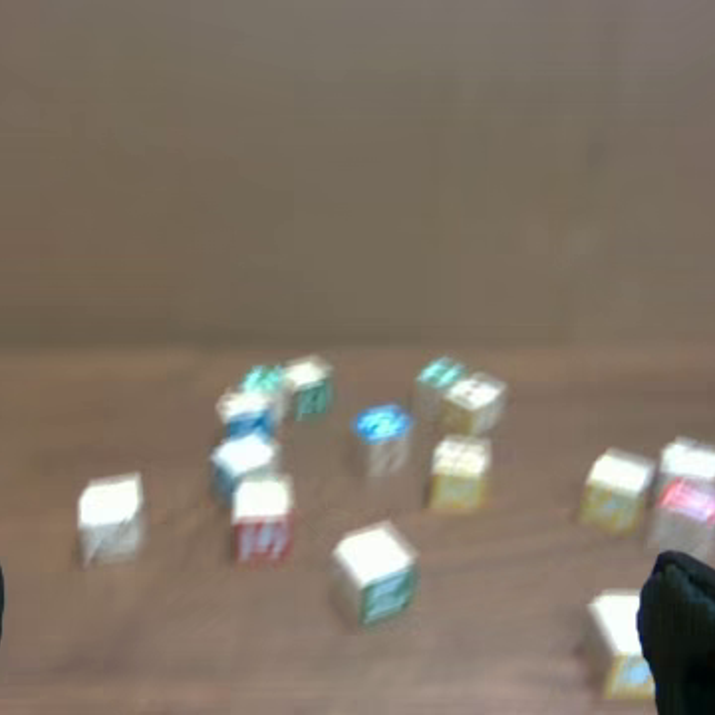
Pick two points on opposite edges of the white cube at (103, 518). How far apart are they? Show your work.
Real size: about 3.4 cm
Opposite edges: (78, 518), (142, 518)
Size in pixels = 142 - 78 = 64 px
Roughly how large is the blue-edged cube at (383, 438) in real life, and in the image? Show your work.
Real size: about 4.7 cm
Opposite edges: (383, 406), (383, 473)
Size in pixels = 473 - 406 = 67 px
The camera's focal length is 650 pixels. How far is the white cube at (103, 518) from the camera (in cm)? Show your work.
Depth = focal length * real size / size in pixels = 650 * 3.4 / 64 = 34.5 cm
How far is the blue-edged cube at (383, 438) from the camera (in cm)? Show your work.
Depth = focal length * real size / size in pixels = 650 * 4.7 / 67 = 45.6 cm
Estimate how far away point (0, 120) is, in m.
0.56
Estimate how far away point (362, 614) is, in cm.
32.3
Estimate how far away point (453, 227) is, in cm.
60.3
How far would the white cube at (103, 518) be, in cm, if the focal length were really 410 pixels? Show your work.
Depth = focal length * real size / size in pixels = 410 * 3.4 / 64 = 21.8 cm
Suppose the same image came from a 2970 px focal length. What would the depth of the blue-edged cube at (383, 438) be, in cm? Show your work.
Depth = focal length * real size / size in pixels = 2970 * 4.7 / 67 = 208.3 cm
